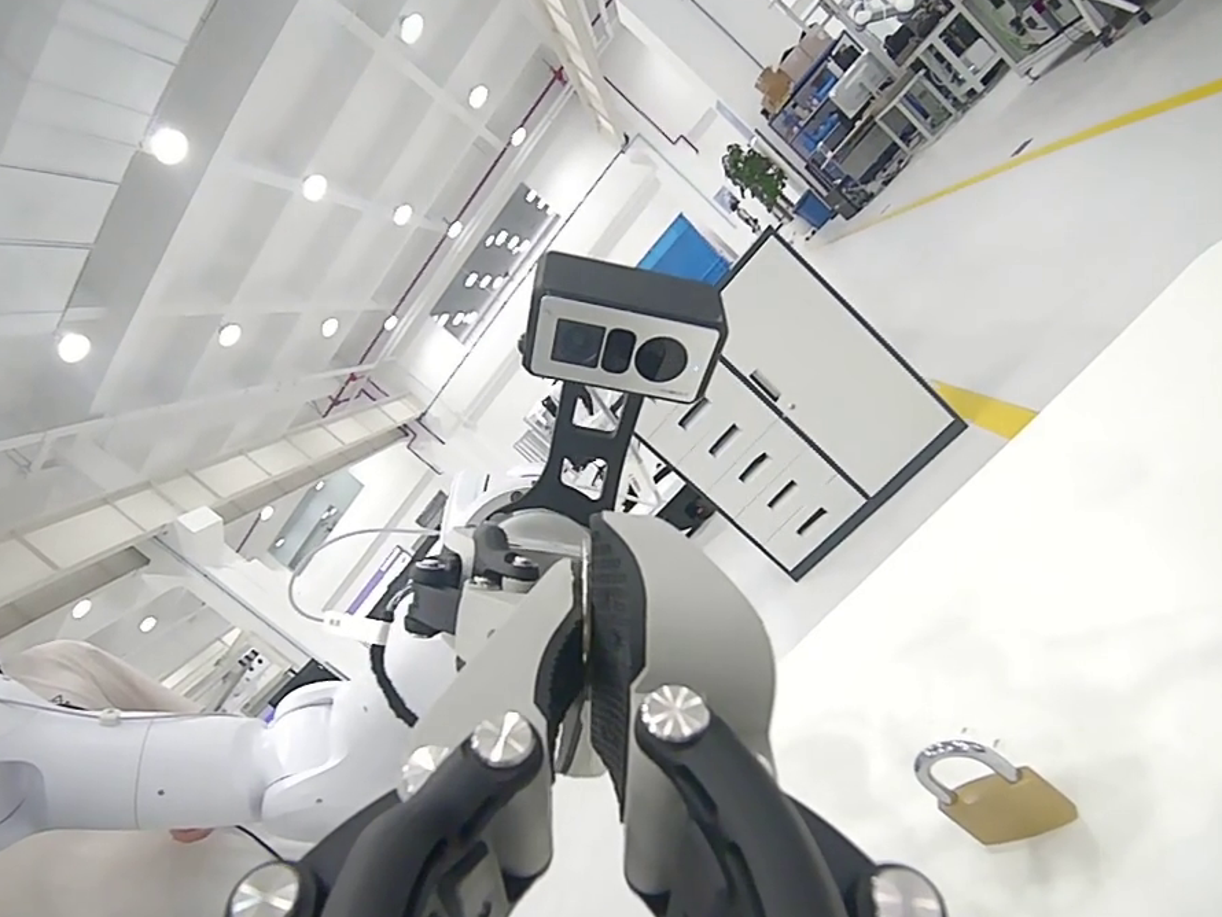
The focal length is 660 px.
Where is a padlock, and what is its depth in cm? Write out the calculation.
Position in the image: (996, 802)
Edge pixels: (930, 745), (1041, 834)
Apparent size = √((1041 - 930)² + (834 - 745)²) = 142 px
True size ≈ 5.5 cm
Depth = focal length × true size / apparent size = 660 × 5.5 / 142 = 25.6 cm
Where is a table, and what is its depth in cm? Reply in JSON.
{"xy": [1189, 527], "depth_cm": 29.0}
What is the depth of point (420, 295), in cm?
583.3
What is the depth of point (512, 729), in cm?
8.6
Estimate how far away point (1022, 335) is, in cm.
204.3
